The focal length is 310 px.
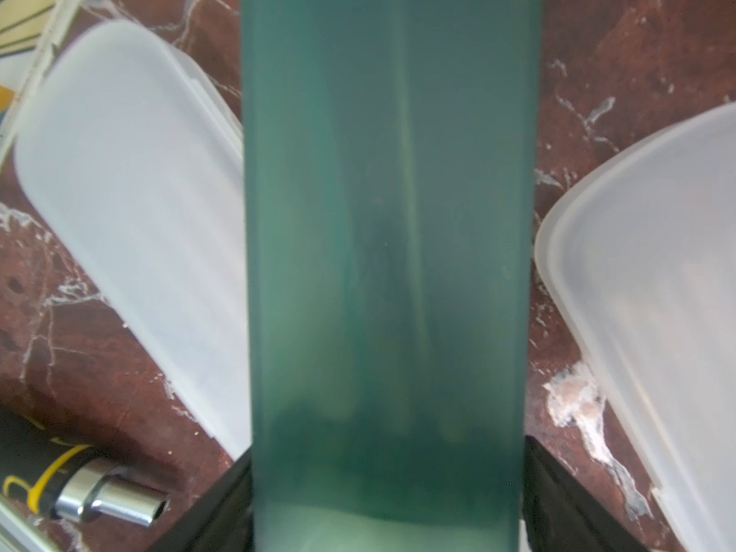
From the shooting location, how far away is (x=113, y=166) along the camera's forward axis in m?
0.123

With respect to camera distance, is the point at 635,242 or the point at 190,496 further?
the point at 190,496

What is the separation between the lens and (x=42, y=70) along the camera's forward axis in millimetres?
130

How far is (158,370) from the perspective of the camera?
0.146 meters

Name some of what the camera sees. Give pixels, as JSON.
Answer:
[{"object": "green pencil case", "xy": [389, 215]}]

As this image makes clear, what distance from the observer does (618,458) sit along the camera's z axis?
108mm

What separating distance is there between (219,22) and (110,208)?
0.076 m

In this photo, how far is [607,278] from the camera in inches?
3.75

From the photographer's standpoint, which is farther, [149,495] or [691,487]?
[149,495]

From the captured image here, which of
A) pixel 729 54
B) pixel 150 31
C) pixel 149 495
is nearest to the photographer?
pixel 729 54

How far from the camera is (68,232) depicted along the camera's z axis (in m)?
0.126

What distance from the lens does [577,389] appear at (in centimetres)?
10.7

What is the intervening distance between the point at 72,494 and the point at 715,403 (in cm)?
24.5

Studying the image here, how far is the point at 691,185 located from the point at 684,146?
0.011m

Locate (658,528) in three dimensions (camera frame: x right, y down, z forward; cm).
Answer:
(11.2, 9.1, 11.0)

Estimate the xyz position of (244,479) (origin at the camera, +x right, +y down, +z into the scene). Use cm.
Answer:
(-3.0, 4.6, 7.9)

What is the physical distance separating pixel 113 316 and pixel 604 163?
199mm

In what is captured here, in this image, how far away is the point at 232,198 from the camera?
119 mm
